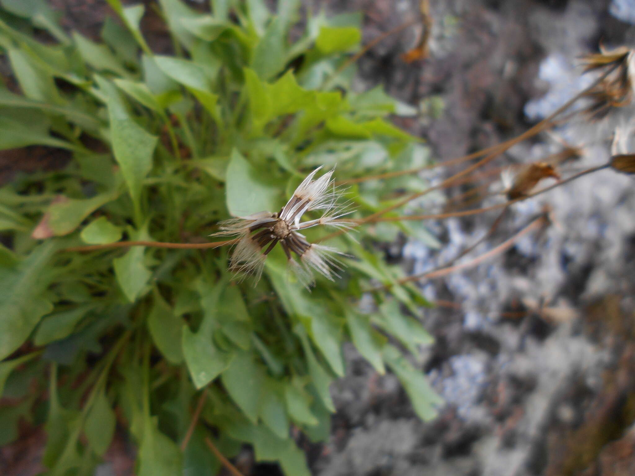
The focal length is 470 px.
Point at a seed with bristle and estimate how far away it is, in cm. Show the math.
Position in the image: (289, 233)
Opposite edges: (230, 262), (347, 204)
Apparent size = √((347 - 230)² + (262 - 204)²) = 131 px
Actual size ≈ 1.8 cm
Depth = focal length · actual size / apparent size = 470 · 1.8 / 131 = 6.5 cm
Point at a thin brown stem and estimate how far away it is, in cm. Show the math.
Position in the image: (465, 212)
Opposite edges: (317, 240), (607, 166)
Apparent size = √((607 - 317)² + (240 - 166)²) = 299 px
Actual size ≈ 5.5 cm
Depth = focal length · actual size / apparent size = 470 · 5.5 / 299 = 8.6 cm
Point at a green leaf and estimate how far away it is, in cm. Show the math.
Position in the image: (129, 144)
Opposite edges: (102, 78), (140, 219)
Apparent size = √((140 - 102)² + (219 - 78)²) = 146 px
Actual size ≈ 2.6 cm
Depth = focal length · actual size / apparent size = 470 · 2.6 / 146 = 8.4 cm
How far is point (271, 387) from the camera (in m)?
0.101
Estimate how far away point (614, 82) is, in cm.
9.1
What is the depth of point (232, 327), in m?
0.094
